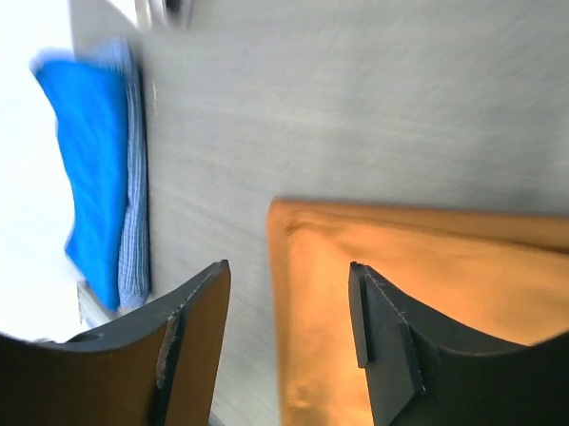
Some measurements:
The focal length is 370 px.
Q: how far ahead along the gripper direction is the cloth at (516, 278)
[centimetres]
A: 1.2 centimeters
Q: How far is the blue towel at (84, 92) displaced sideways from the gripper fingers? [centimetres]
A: left 22.2 centimeters
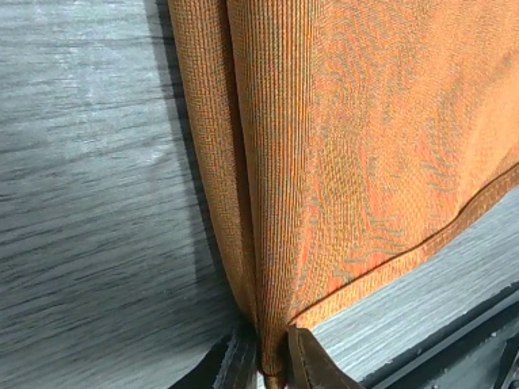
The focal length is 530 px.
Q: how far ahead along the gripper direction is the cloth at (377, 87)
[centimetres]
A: 4.1 centimeters
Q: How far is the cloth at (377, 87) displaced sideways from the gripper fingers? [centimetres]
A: right 2.9 centimeters
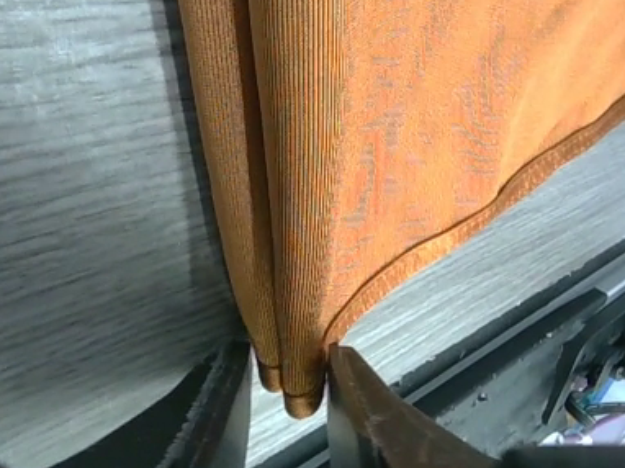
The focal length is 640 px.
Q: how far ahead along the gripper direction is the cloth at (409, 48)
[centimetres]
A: 4.4 centimeters
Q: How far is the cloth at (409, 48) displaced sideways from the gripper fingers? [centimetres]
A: right 2.8 centimeters
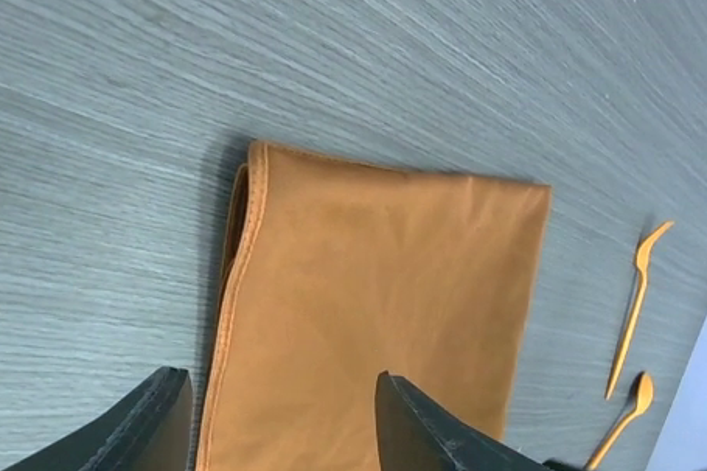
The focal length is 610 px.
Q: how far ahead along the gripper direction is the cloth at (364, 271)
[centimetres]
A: 13.8 centimeters
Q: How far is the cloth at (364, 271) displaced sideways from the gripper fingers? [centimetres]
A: right 4.1 centimeters
